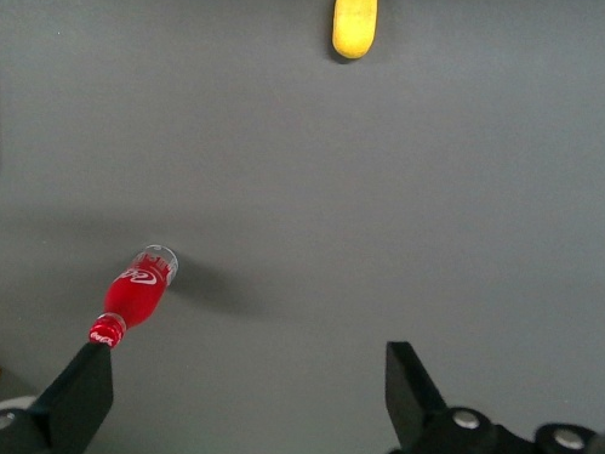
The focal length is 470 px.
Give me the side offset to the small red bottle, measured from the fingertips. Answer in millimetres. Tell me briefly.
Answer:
131mm to the left, approximately.
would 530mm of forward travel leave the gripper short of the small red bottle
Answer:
nope
